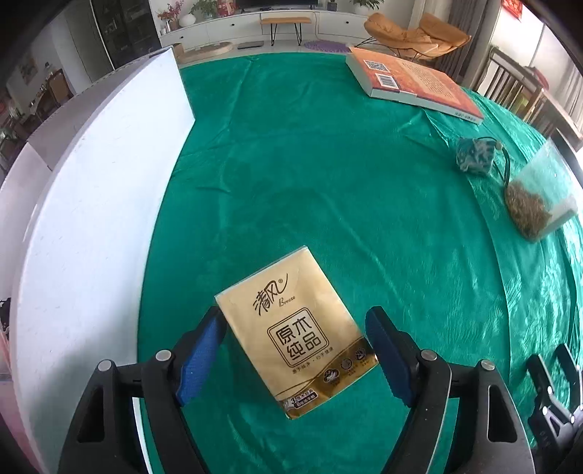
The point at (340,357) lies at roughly 9.6 cm from the camera.
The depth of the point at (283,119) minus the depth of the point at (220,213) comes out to 4.2 cm.
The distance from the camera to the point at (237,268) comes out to 14.3 cm.
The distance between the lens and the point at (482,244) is 14.8 cm.
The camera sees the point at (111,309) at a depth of 10.0 cm.
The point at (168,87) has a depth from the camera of 13.8 cm.
